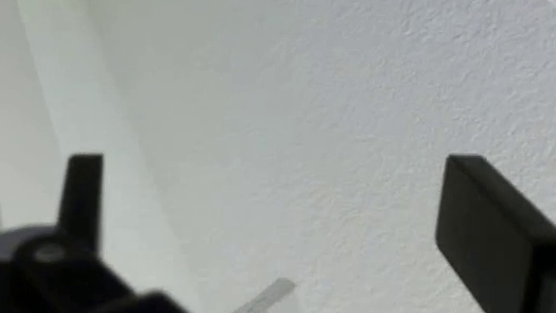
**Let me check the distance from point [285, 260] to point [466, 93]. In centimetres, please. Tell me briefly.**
Roughly 18.9 cm in a straight line.

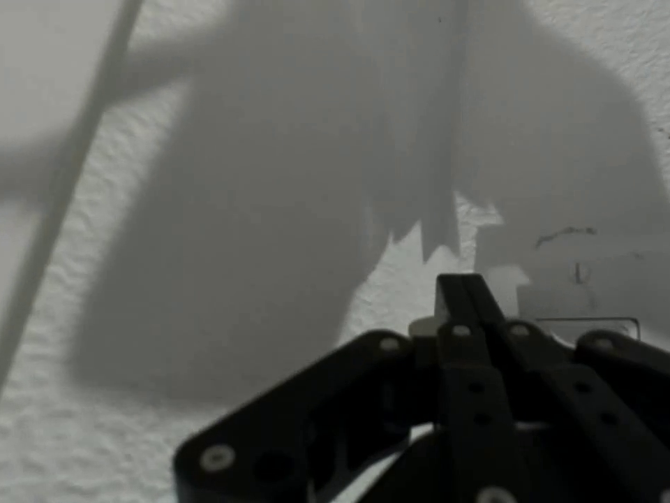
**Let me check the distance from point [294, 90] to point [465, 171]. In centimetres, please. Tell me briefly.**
Roughly 9.2 cm in a straight line.

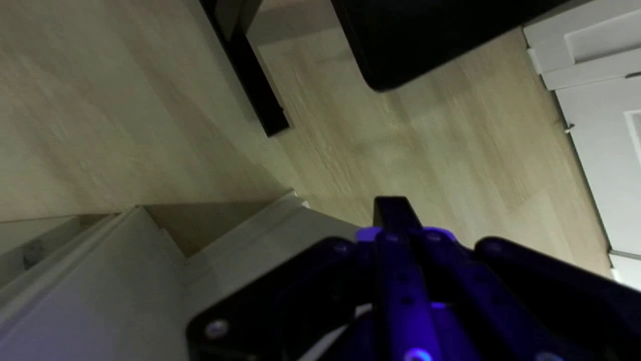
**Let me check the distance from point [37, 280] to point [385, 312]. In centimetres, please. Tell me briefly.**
Roughly 39.6 cm in a straight line.

